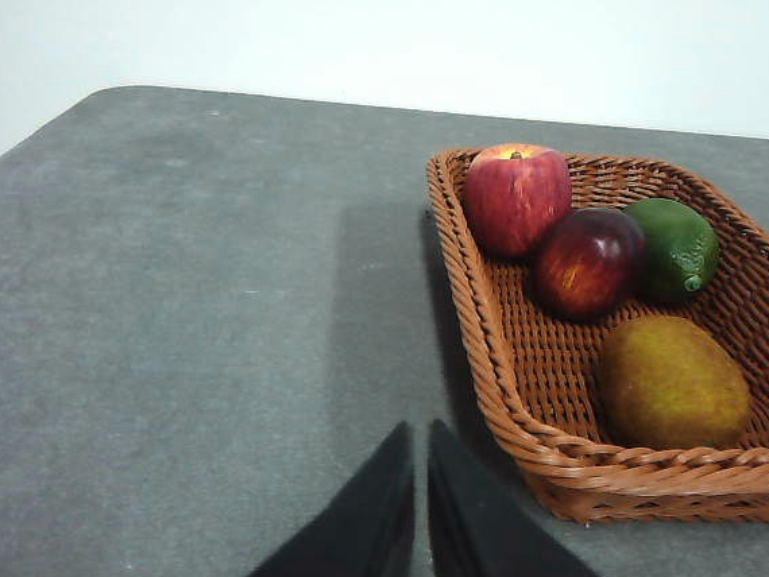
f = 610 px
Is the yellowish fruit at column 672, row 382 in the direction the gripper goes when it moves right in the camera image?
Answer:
yes
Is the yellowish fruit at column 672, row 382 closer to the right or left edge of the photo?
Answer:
right
